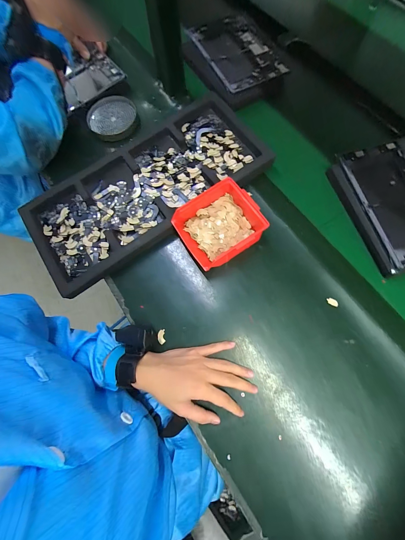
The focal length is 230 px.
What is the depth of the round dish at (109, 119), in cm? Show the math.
Edge pixels: (86, 115), (138, 115)
Physical size ≈ 12.4 cm
Size in the image = 138 − 86 = 52 px
Distance = focal length × physical size ÷ size in the image = 230 × 12.4 ÷ 52 = 54.8 cm
